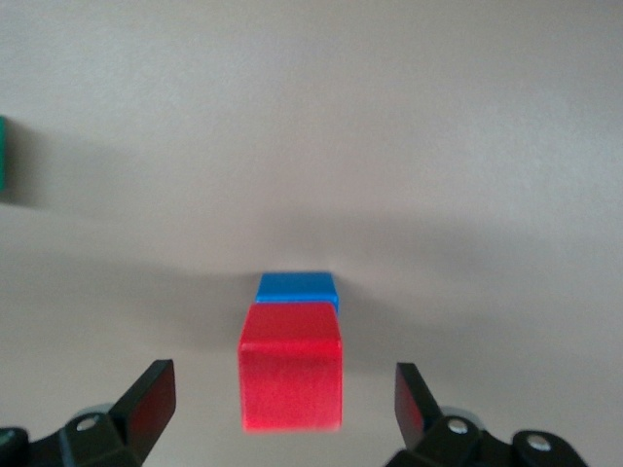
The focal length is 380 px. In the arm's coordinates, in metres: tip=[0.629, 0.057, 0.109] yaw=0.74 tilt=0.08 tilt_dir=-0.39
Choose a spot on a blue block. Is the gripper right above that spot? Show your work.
Blue block: pixel (279, 287)
Spot straight below the gripper: (289, 353)
Gap right in the image ≈ -0.007 m
Gap up in the image ≈ 0.013 m
Image right, in the arm's axes = (cos(yaw), sin(yaw)) = (cos(0.74), sin(0.74)) = (0.738, 0.674)
Image up, in the arm's axes = (-sin(yaw), cos(yaw)) = (-0.674, 0.738)
Move = gap right * image right + gap up * image up = -0.007 * (0.738, 0.674) + 0.013 * (-0.674, 0.738) = (-0.014, 0.005) m
Goal = tip + move = (0.629, 0.057) + (-0.014, 0.005) = (0.615, 0.062) m
Distance to move = sqrt((-0.014)^2 + 0.005^2) = 0.015 m
Lined up (within 0.02 m)? 0.015 < 0.02, so yes
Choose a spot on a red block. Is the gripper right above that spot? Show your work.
Red block: pixel (290, 341)
Spot straight below the gripper: (289, 353)
Gap right in the image ≈ 0.000 m
Gap up in the image ≈ 0.005 m
Image right, in the arm's axes = (cos(yaw), sin(yaw)) = (cos(0.74), sin(0.74)) = (0.738, 0.674)
Image up, in the arm's axes = (-sin(yaw), cos(yaw)) = (-0.674, 0.738)
Move = gap right * image right + gap up * image up = 0.000 * (0.738, 0.674) + 0.005 * (-0.674, 0.738) = (-0.003, 0.004) m
Goal = tip + move = (0.629, 0.057) + (-0.003, 0.004) = (0.626, 0.061) m
Distance to move = sqrt((-0.003)^2 + 0.004^2) = 0.005 m
Lined up (within 0.02 m)? 0.005 < 0.02, so yes
